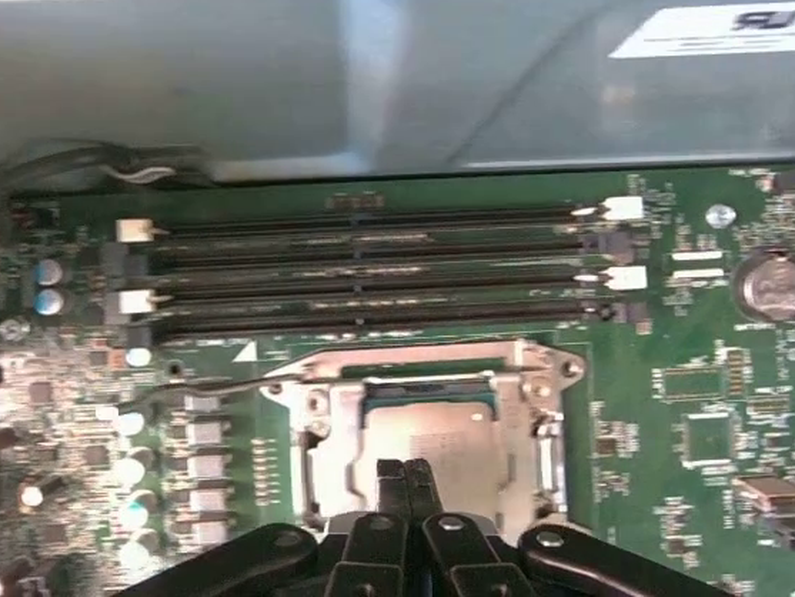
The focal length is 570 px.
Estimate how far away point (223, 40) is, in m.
0.08
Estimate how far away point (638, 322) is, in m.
0.18
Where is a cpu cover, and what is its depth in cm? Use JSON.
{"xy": [324, 457], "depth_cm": 17.3}
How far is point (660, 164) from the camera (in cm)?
18.0
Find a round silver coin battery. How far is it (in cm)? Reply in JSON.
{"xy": [772, 286], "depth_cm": 17.7}
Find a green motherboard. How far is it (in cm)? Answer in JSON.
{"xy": [684, 384], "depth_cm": 18.3}
